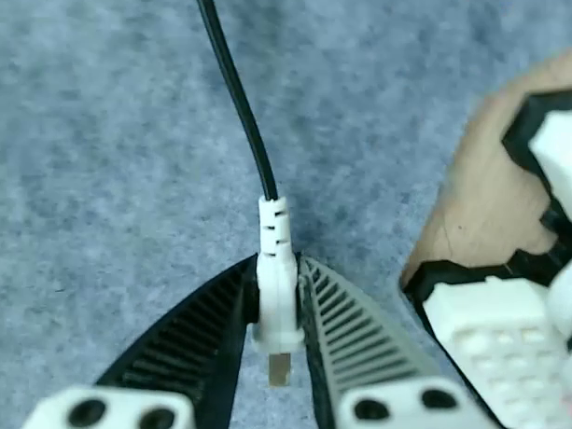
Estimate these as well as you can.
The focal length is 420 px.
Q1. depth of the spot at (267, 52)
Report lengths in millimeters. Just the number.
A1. 102

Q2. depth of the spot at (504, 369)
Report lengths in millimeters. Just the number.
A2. 122

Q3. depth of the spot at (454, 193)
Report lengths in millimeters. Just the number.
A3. 121

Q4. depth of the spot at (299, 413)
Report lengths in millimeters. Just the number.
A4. 161

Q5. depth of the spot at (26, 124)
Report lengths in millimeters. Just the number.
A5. 113

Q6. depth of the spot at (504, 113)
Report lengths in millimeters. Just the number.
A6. 109

